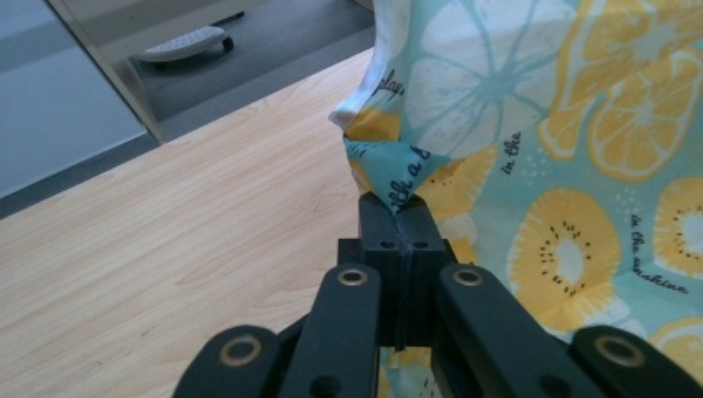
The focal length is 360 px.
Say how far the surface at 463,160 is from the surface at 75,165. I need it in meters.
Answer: about 1.517 m
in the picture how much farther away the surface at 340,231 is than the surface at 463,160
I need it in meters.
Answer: about 0.175 m
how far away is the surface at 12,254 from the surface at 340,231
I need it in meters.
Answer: about 0.312 m
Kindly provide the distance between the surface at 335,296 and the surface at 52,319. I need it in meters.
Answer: about 0.333 m
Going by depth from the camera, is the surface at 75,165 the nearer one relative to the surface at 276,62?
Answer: yes
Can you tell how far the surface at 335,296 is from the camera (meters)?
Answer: about 0.067 m
